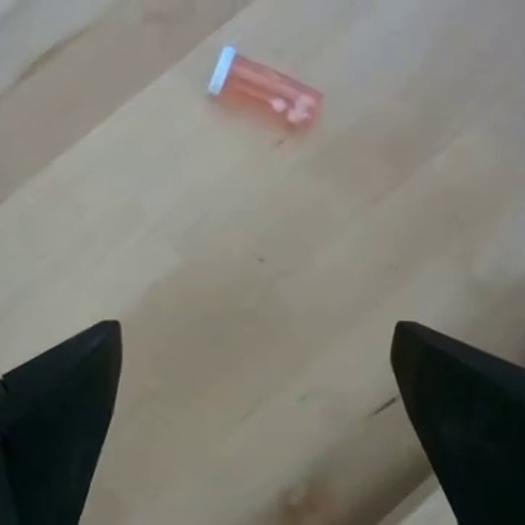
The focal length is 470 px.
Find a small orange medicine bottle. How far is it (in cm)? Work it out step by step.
Location: (248, 82)
Edge pixels: (216, 68), (320, 110)
Apparent size = √((320 - 216)² + (110 - 68)²) = 112 px
Real size ≈ 6.7 cm
Distance from the camera = focal length × real size / apparent size = 470 × 6.7 / 112 = 28.1 cm
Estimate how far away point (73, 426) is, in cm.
8.2
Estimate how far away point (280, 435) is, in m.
0.284
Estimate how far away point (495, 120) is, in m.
0.289
